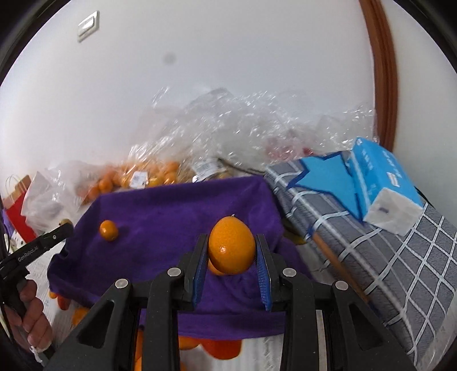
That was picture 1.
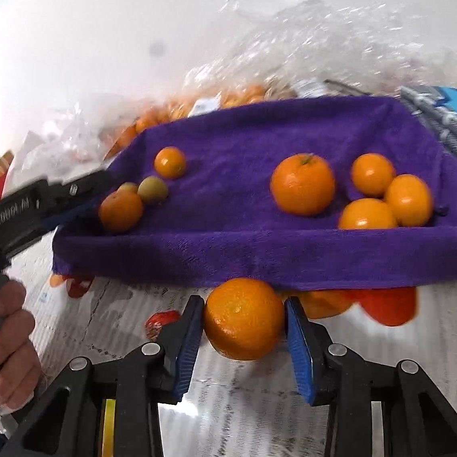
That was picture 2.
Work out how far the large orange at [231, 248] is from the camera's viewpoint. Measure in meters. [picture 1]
roughly 0.101 meters

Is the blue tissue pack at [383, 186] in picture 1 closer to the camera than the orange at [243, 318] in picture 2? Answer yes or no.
no

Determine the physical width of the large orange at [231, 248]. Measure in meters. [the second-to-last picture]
roughly 0.030 meters

